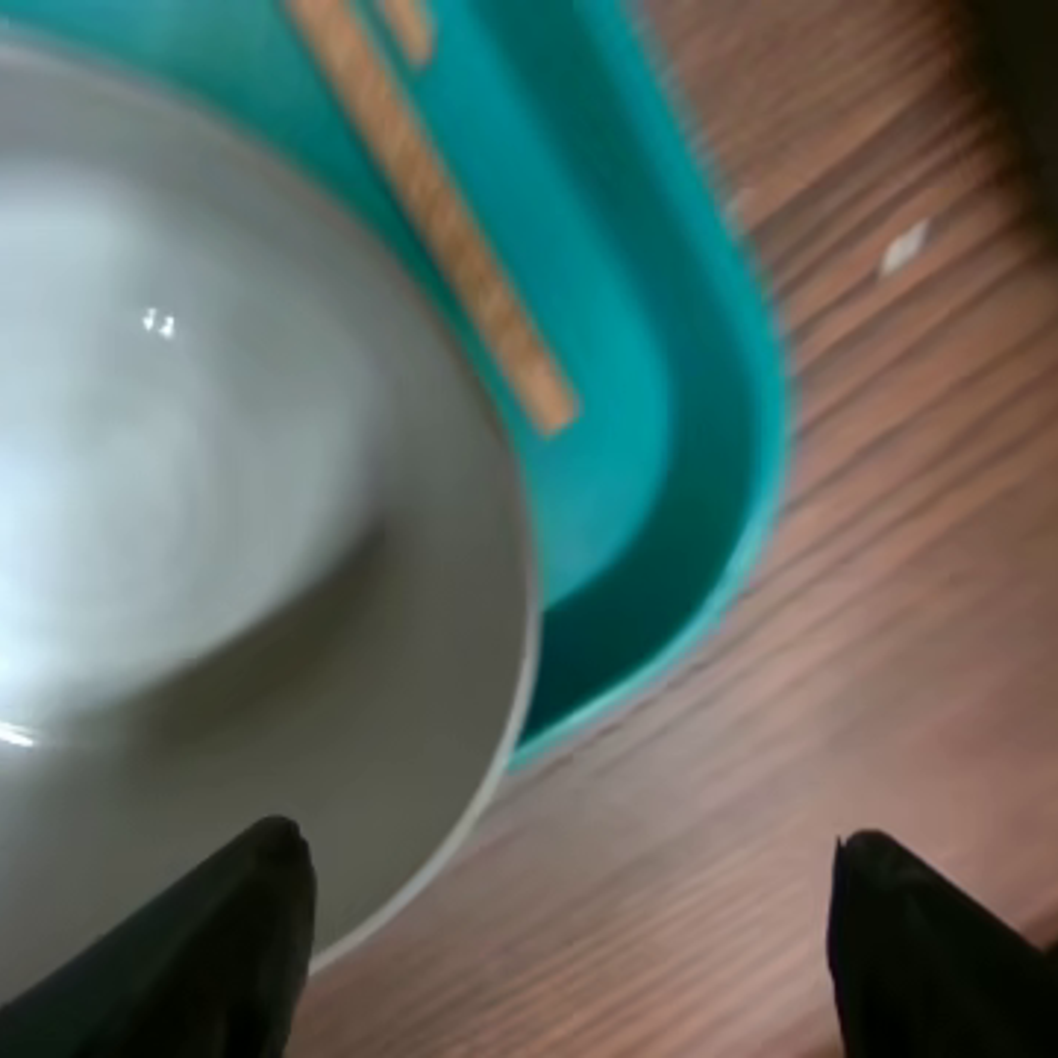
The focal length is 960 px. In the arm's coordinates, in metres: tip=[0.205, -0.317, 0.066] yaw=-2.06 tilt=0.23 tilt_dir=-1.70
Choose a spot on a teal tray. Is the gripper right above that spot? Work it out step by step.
Teal tray: at (653, 480)
Where the gripper would land: (523, 729)
Error right in the picture ≈ 0.030 m
Error up in the picture ≈ 0.015 m
Picture right, in the arm's axes = (cos(yaw), sin(yaw)) = (cos(-2.06), sin(-2.06)) = (-0.470, -0.883)
Picture up, in the arm's axes = (-sin(yaw), cos(yaw)) = (0.883, -0.470)
Move = error right × picture right + error up × picture up = 0.030 × (-0.470, -0.883) + 0.015 × (0.883, -0.470) = (-0.001, -0.034) m
Target = tip + move = (0.205, -0.317) + (-0.001, -0.034) = (0.204, -0.351) m
Length of the move = √((-0.001)² + (-0.034)²) = 0.034 m
Lined up (within 0.02 m)? 0.034 ≥ 0.02, so no
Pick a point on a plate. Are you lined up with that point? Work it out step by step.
Plate: at (86, 574)
Where the gripper would land: (523, 729)
Error right in the picture ≈ -0.061 m
Error up in the picture ≈ 0.006 m
Picture right, in the arm's axes = (cos(yaw), sin(yaw)) = (cos(-2.06), sin(-2.06)) = (-0.470, -0.883)
Picture up, in the arm's axes = (-sin(yaw), cos(yaw)) = (0.883, -0.470)
Move = error right × picture right + error up × picture up = -0.061 × (-0.470, -0.883) + 0.006 × (0.883, -0.470) = (0.034, 0.051) m
Target = tip + move = (0.205, -0.317) + (0.034, 0.051) = (0.239, -0.266) m
Length of the move = √(0.034² + 0.051²) = 0.061 m
Lined up (within 0.02 m)? 0.061 ≥ 0.02, so no
